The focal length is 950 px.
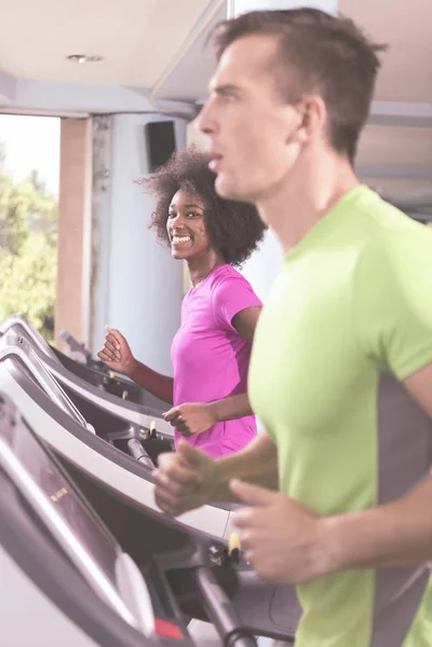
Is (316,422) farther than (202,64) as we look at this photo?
No

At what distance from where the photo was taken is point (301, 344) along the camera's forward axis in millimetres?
941

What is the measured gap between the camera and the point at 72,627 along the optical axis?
0.86 metres

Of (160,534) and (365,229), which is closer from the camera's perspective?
(365,229)

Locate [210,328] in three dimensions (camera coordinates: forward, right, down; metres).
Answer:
(2.35, -0.01, 0.01)

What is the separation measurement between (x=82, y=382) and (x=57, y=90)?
11.8 feet

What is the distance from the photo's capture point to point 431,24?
471cm

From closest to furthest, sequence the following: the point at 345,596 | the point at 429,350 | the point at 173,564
the point at 429,350
the point at 345,596
the point at 173,564

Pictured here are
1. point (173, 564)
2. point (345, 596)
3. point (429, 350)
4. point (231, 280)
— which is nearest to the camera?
point (429, 350)

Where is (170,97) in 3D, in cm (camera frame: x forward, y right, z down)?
(636, -31, -152)

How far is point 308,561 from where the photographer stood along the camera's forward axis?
2.79 feet

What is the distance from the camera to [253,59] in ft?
3.37

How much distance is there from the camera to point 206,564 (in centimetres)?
166

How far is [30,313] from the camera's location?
725 centimetres

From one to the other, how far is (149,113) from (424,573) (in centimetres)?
578

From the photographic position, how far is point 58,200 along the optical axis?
7207mm

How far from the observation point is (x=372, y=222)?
0.93 meters

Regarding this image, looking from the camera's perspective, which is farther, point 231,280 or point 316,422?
point 231,280

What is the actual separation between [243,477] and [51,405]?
0.70 m

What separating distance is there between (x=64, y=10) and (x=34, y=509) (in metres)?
3.92

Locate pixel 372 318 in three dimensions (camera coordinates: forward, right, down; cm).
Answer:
(87, 14, 0)

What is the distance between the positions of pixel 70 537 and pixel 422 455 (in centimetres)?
42

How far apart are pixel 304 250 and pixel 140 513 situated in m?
0.82
